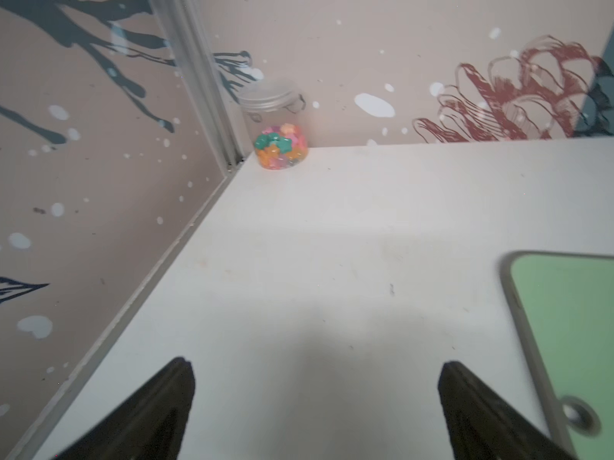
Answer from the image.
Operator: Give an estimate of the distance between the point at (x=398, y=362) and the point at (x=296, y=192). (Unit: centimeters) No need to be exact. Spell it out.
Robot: Twenty-five centimetres.
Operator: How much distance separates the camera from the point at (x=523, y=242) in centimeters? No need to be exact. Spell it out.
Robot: Twenty-three centimetres.
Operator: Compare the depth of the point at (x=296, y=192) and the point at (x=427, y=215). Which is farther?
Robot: The point at (x=296, y=192).
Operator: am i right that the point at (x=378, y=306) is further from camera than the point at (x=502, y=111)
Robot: No.
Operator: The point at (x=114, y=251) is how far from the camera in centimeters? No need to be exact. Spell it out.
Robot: Thirty-two centimetres.
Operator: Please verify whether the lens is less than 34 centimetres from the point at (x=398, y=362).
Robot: Yes.
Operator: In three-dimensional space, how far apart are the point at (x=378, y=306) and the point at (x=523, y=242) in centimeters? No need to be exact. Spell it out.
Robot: Fifteen centimetres.
